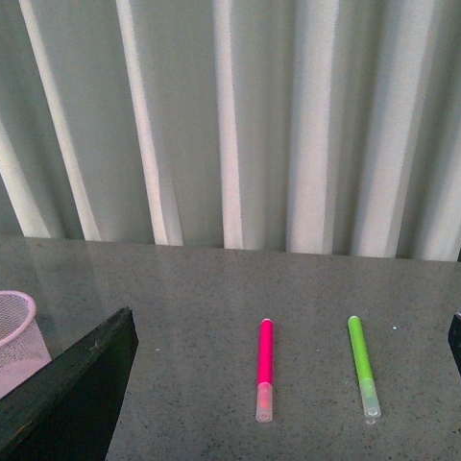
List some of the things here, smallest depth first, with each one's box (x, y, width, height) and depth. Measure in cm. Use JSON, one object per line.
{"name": "pink marker", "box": [255, 318, 19, 105], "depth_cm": 37.7}
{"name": "green marker", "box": [348, 316, 32, 109], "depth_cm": 37.8}

